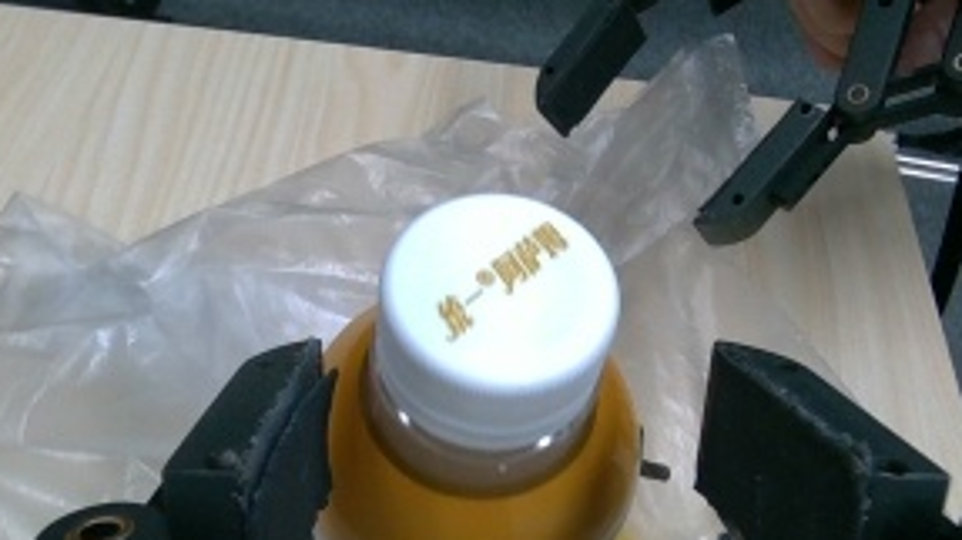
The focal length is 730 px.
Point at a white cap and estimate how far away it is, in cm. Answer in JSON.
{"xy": [497, 293], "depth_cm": 8.8}
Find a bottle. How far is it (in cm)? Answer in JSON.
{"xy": [484, 427], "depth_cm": 8.1}
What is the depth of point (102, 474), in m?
0.170
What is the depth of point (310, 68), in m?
0.344
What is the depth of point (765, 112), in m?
0.351
